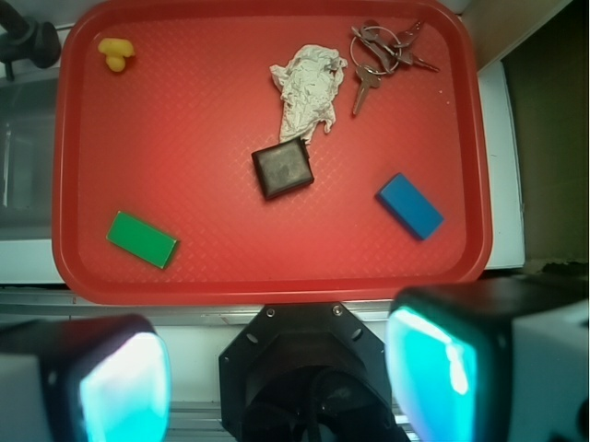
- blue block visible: Y.
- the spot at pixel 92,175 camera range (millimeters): 276
